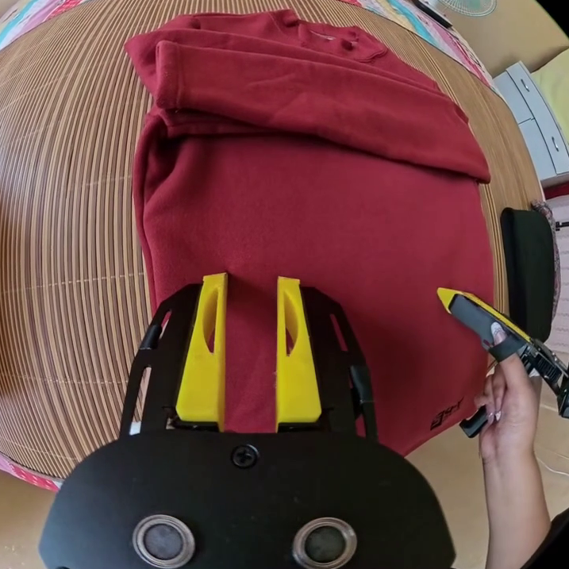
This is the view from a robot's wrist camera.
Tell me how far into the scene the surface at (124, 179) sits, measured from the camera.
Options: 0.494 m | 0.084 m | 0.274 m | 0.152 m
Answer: 0.152 m
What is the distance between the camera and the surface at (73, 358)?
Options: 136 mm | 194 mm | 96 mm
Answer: 136 mm
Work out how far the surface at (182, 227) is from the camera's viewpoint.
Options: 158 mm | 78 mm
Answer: 158 mm
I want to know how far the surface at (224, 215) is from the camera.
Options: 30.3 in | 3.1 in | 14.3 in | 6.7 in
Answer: 6.7 in
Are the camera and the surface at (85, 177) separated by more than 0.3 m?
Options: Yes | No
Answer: No
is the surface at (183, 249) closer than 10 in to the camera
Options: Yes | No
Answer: Yes
